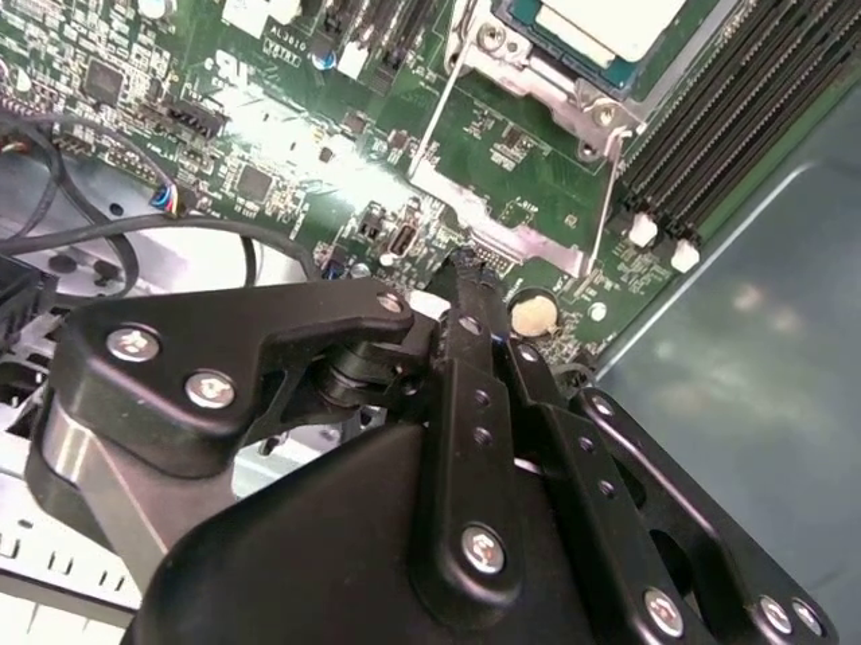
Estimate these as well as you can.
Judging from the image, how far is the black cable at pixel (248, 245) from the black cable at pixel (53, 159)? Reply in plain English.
Best guess: 7.3 centimetres.
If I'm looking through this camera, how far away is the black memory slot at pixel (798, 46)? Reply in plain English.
Roughly 17.0 centimetres from the viewpoint.
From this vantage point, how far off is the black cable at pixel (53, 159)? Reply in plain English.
That's 18.9 centimetres.
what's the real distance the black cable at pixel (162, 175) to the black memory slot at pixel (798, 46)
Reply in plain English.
I get 21.5 centimetres.
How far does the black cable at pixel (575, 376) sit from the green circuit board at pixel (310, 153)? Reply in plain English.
I'd say 14.4 centimetres.
